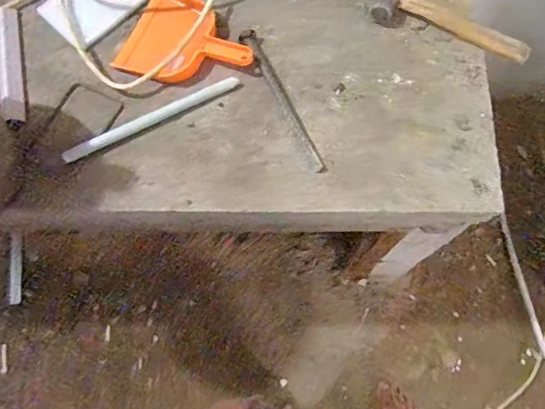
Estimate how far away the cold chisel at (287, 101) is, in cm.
71.3
